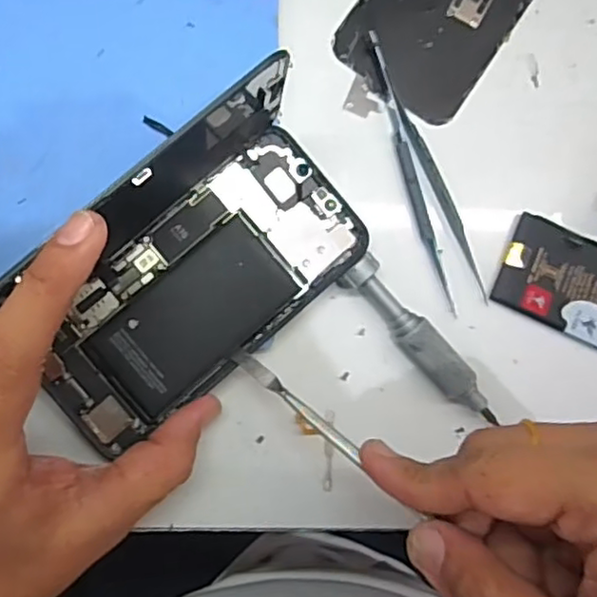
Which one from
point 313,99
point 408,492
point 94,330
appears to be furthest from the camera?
point 313,99

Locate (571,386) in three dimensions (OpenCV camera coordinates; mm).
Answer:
(122, 39, 314)

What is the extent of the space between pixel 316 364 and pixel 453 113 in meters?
0.14

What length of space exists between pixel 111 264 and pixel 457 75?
0.615 feet

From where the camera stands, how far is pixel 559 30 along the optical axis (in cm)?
32.8

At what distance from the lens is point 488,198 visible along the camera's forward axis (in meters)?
0.31

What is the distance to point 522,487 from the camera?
20.0 centimetres

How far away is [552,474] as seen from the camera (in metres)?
0.19

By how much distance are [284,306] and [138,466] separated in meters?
0.09

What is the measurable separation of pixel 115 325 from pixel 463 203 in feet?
0.55

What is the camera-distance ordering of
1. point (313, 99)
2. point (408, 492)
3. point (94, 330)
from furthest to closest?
point (313, 99), point (94, 330), point (408, 492)

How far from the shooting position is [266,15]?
28.9cm

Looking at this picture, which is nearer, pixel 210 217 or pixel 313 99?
pixel 210 217

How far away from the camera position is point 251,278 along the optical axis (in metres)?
0.28

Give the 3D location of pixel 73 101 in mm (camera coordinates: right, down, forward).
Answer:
(-100, -88, 272)

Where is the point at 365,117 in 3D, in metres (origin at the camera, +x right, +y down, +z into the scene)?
(0.030, -0.085, 0.304)

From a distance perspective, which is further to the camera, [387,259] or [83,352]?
[387,259]

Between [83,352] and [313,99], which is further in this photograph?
[313,99]

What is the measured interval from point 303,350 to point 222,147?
9.6 centimetres

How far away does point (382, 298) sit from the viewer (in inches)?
11.41

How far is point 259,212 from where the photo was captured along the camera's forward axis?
0.27 meters

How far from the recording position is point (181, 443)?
9.93 inches

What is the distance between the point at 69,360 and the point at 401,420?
14.8 cm
